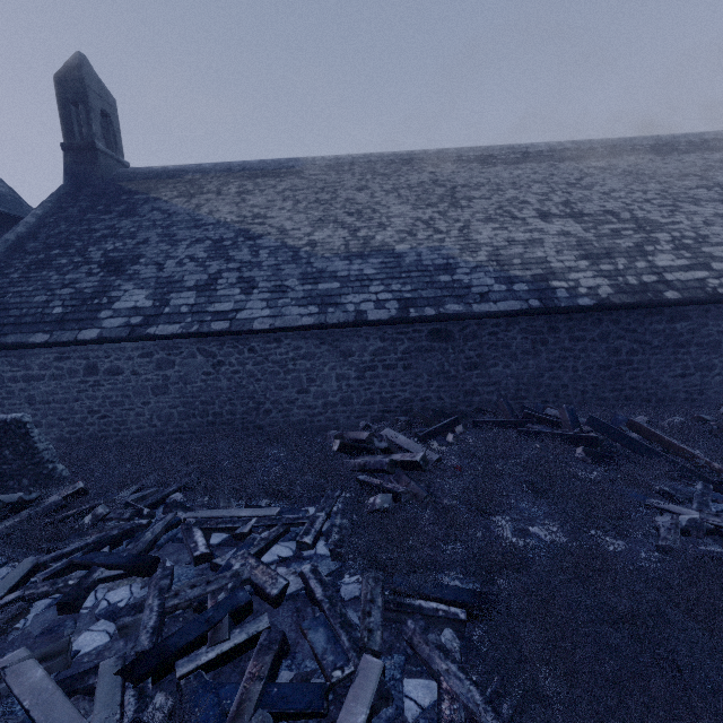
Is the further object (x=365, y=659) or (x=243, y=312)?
(x=243, y=312)

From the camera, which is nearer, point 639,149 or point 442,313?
point 442,313

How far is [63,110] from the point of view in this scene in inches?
513

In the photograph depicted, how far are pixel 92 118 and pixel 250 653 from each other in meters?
17.5

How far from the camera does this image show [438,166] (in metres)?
13.5

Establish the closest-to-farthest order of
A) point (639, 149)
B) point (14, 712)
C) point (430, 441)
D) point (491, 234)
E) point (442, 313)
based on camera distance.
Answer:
point (14, 712) → point (430, 441) → point (442, 313) → point (491, 234) → point (639, 149)

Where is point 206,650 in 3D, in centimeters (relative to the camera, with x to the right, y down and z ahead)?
(-138, 257, 322)

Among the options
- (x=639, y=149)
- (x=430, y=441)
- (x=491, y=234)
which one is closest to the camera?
(x=430, y=441)

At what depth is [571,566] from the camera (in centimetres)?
374

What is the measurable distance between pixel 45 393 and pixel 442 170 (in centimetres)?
1390

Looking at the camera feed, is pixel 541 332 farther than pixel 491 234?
No

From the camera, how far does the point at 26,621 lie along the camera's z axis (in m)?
3.79

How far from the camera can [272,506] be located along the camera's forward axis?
18.1 ft

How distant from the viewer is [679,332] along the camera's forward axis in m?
8.62

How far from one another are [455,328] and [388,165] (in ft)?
27.7

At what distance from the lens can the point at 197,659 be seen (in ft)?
10.3

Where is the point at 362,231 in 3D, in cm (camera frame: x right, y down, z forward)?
(2, -383, 1062)

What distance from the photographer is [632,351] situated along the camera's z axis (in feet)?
28.5

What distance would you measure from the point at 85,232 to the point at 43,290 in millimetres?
2762

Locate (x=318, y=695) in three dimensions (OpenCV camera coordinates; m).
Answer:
(-0.34, 2.58, 2.79)

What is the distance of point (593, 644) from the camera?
2787 mm

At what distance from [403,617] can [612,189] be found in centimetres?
1408

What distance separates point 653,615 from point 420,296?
22.4 ft
